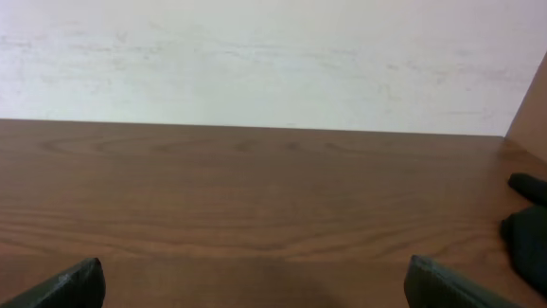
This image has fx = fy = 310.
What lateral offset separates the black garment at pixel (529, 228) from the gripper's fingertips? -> right 0.336m
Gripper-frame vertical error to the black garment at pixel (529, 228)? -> down 0.148m
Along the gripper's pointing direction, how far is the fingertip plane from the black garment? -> approximately 0.237m
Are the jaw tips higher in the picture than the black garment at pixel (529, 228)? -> no
